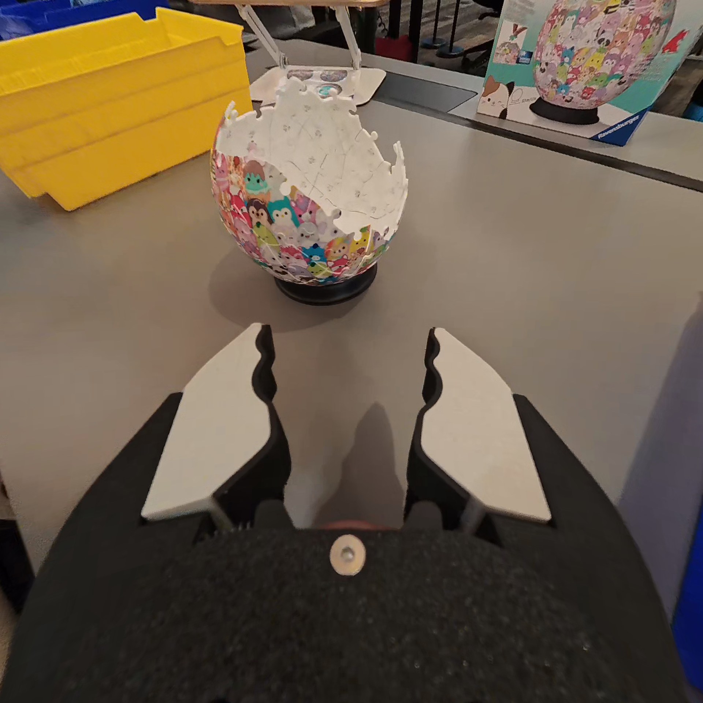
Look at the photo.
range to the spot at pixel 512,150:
36.2cm
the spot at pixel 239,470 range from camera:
6.6cm
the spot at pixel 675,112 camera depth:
186.4cm
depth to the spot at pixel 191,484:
6.3cm
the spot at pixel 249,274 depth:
26.4cm
